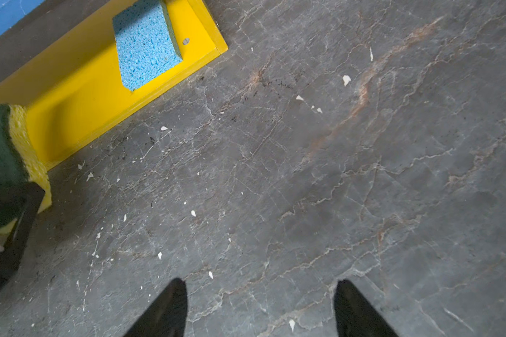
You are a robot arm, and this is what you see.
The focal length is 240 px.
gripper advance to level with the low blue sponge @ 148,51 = 247 mm
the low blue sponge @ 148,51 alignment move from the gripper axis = left 142 mm; up 60 mm
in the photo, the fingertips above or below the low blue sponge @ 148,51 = below
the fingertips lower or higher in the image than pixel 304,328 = higher
